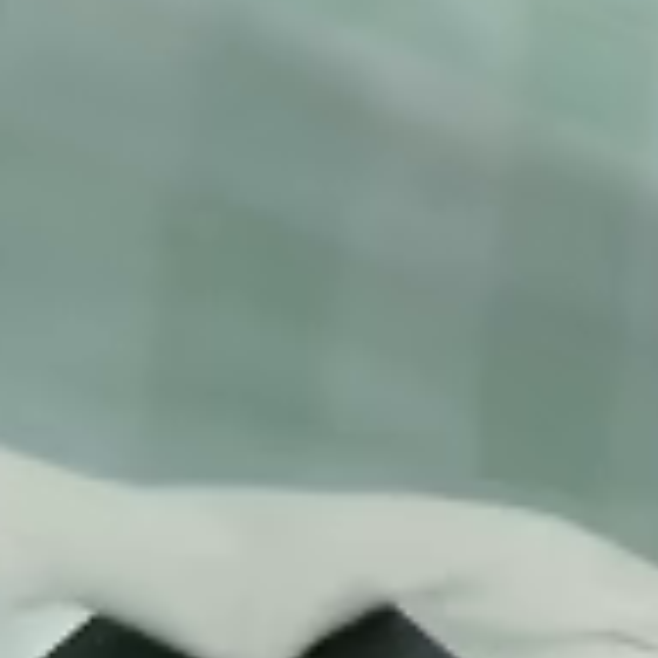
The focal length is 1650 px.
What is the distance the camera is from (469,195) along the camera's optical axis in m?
0.342

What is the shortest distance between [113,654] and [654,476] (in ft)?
0.779

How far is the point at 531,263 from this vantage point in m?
0.350

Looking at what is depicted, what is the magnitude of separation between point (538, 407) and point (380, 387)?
0.042 meters

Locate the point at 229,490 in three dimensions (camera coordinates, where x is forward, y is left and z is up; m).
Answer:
(0.303, 0.018, -0.030)

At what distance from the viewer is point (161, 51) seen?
0.301m

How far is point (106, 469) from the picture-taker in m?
0.288

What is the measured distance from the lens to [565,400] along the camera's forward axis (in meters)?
0.353

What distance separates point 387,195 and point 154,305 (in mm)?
59

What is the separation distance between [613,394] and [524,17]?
0.275 ft

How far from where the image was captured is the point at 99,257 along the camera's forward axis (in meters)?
0.289

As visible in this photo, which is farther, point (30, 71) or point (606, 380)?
point (606, 380)

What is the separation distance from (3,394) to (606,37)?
0.166 m

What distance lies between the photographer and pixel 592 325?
35.9 centimetres

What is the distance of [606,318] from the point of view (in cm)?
36.2

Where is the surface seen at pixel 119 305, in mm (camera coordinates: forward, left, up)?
(290, 37, 4)

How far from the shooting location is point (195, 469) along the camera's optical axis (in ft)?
0.981

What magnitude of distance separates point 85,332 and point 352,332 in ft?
0.192

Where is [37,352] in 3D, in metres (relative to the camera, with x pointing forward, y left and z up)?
(0.281, 0.050, -0.004)

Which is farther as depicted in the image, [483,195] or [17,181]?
[483,195]

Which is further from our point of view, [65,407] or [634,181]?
[634,181]
